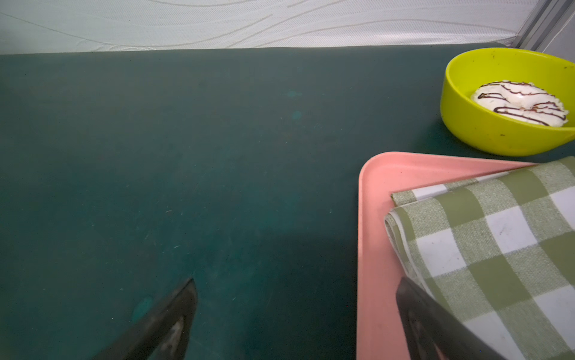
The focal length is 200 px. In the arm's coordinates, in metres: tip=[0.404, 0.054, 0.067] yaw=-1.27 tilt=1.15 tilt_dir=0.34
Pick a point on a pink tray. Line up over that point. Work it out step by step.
Pink tray: pixel (379, 218)
Where the gripper would land: (299, 310)
Offset right in the image ≈ 0.065 m
Offset up in the image ≈ 0.057 m
Image right, in the arm's axes = (cos(yaw), sin(yaw)) = (cos(-1.27), sin(-1.27)) = (0.296, -0.955)
Image up, in the arm's axes = (-sin(yaw), cos(yaw)) = (0.955, 0.296)
Move = offset right * image right + offset up * image up = 0.065 * (0.296, -0.955) + 0.057 * (0.955, 0.296) = (0.074, -0.045) m
Target = tip + move = (0.404, 0.054) + (0.074, -0.045) = (0.478, 0.009) m
Length of the move = sqrt(0.074^2 + (-0.045)^2) = 0.087 m
Already lined up (within 0.02 m)? 0.087 >= 0.02, so no
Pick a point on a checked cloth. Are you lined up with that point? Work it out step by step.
Checked cloth: pixel (498, 233)
Where the gripper would land: (299, 310)
Offset right in the image ≈ 0.141 m
Offset up in the image ≈ 0.041 m
Image right, in the arm's axes = (cos(yaw), sin(yaw)) = (cos(-1.27), sin(-1.27)) = (0.296, -0.955)
Image up, in the arm's axes = (-sin(yaw), cos(yaw)) = (0.955, 0.296)
Move = offset right * image right + offset up * image up = 0.141 * (0.296, -0.955) + 0.041 * (0.955, 0.296) = (0.081, -0.123) m
Target = tip + move = (0.404, 0.054) + (0.081, -0.123) = (0.485, -0.069) m
Length of the move = sqrt(0.081^2 + (-0.123)^2) = 0.147 m
Lined up (within 0.02 m)? 0.147 >= 0.02, so no
